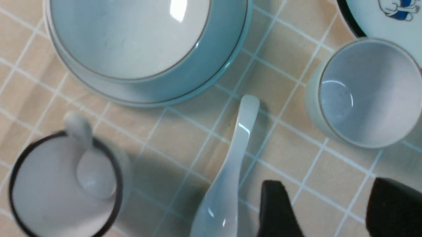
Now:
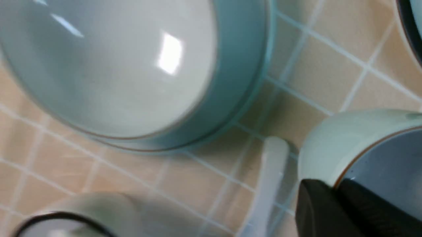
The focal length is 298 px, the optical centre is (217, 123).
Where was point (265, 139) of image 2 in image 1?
[241, 98]
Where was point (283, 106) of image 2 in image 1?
[255, 73]
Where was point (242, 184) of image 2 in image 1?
[221, 138]
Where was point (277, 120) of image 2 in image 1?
[251, 84]
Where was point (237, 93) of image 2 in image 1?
[219, 57]
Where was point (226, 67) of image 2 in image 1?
[210, 36]
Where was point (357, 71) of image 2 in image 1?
[313, 46]
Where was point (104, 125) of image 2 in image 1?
[112, 70]
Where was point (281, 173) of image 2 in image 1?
[254, 130]
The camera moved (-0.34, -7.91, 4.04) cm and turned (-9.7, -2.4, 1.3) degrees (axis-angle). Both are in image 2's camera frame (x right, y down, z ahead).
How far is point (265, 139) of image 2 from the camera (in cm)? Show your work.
Match in image 1: (241, 98)
Lens distortion: small
With the camera's turn undone = (241, 98) rotated by (9.7, 2.4, -1.3) degrees = (253, 45)
Parallax in y = 45 − 139 = -94 px
Pixels from centre = 45 − 123 = -78 px
Depth = (focal length × move down − pixels from centre × move ahead) / parallax = (298 × (-7.91) − (-78) × 4.04) / (-94) = (-2357.18 − (-315.12)) / (-94) = -2042.06 / (-94) = 21.7 cm
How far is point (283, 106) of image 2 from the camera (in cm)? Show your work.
Match in image 1: (255, 73)
Lens distortion: small
With the camera's turn undone = (255, 73) rotated by (9.7, 2.4, -1.3) degrees = (268, 18)
Parallax in y = 18 − 106 = -88 px
Pixels from centre = 18 − 123 = -105 px
Depth = (focal length × move down − pixels from centre × move ahead) / parallax = (298 × (-7.91) − (-105) × 4.04) / (-88) = (-2357.18 − (-424.2)) / (-88) = -1932.98 / (-88) = 22.0 cm
